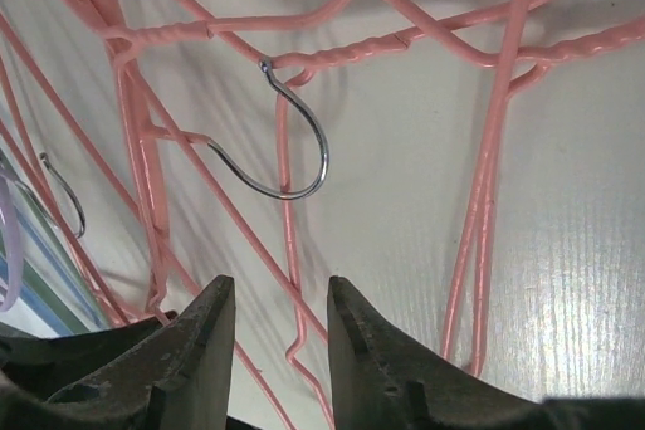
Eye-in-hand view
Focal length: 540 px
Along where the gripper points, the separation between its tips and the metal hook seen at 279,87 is 8.1 cm.
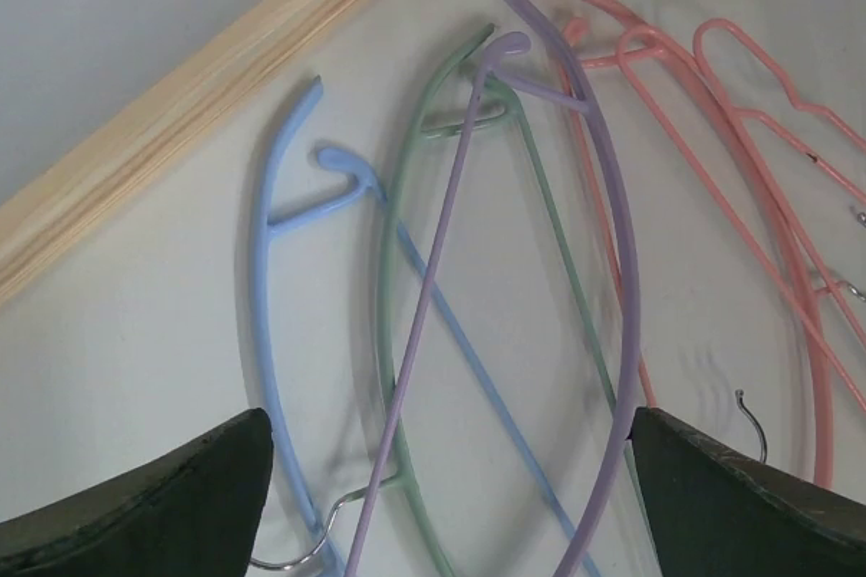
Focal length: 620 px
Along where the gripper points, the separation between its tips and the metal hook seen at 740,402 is 11.7 cm.
